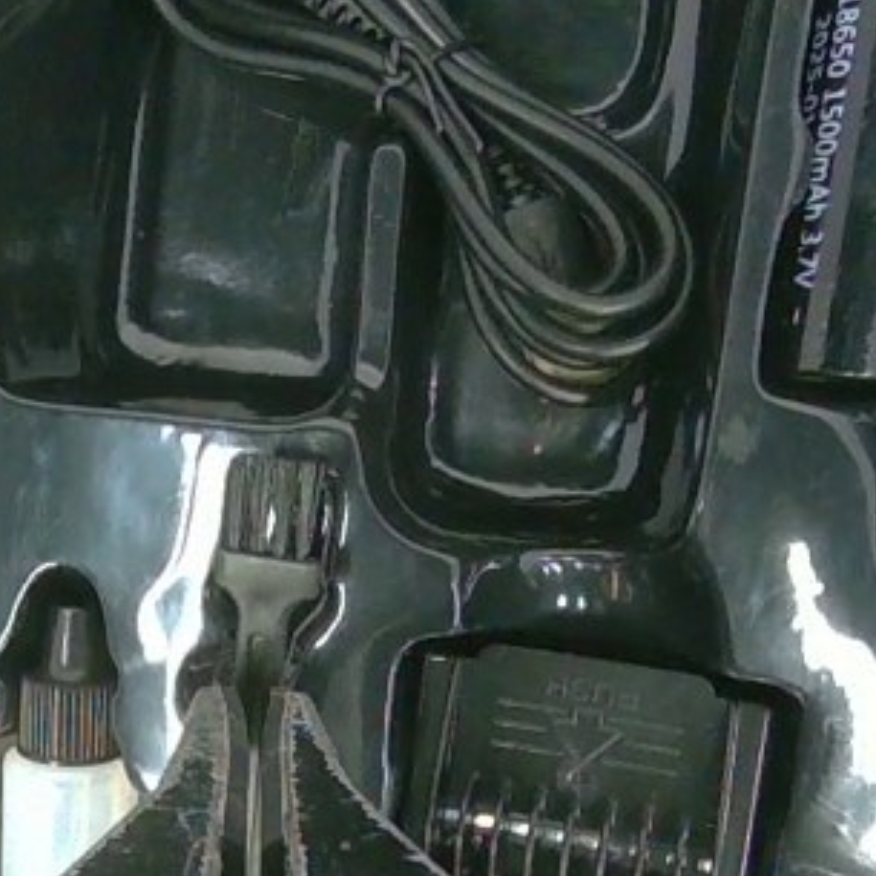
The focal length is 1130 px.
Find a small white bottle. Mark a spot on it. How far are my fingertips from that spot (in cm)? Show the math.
Where the fingertips would meet: at (261, 719), depth ≈ 14.9 cm
Small white bottle: at (67, 788), depth ≈ 16.5 cm
Ahead = object depth - fingertip depth = 16.5 - 14.9 = 1.6 cm
Right of the fingertips ≈ -2.9 cm
Down from the fingertips ≈ 1.2 cm
Straight-line distance = √(ahead² + right² + down²) = √(1.6² + (-2.9)² + 1.2²) = 3.5 cm
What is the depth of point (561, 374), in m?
0.162
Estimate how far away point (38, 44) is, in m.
0.161
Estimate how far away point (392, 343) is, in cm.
16.2
